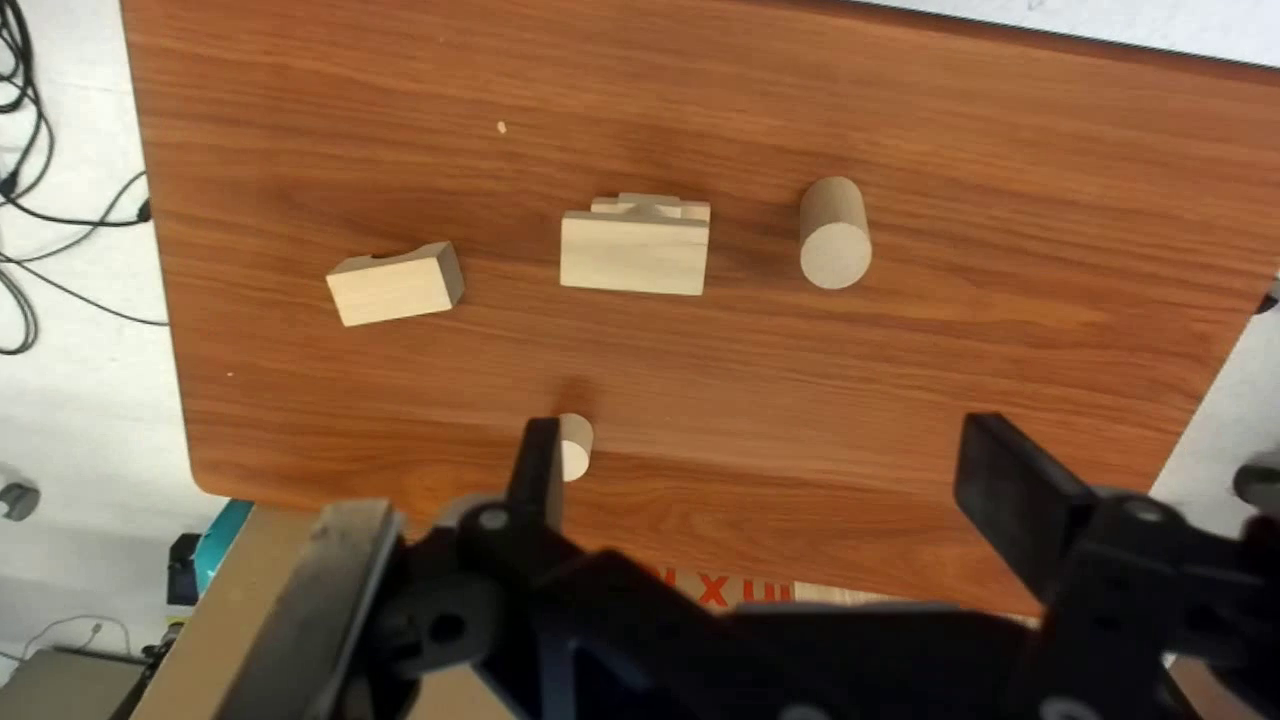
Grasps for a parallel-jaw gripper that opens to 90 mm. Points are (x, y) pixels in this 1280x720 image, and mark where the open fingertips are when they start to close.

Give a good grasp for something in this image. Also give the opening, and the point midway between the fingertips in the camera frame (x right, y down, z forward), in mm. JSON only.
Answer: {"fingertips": [[774, 217], [878, 243]], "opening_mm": 51, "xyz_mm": [88, -63, 346]}

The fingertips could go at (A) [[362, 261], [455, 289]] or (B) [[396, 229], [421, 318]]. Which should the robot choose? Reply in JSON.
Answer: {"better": "B", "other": "too_narrow"}

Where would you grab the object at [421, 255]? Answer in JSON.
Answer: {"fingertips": [[387, 232], [419, 318]]}

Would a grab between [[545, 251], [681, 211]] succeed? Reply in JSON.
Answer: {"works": false, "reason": "finger_hits_object"}

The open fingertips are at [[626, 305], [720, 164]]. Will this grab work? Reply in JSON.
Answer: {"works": true}

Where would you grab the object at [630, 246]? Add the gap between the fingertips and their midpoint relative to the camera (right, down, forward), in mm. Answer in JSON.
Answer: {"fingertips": [[547, 230], [727, 249]], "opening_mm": 82, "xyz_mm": [-2, -55, 330]}

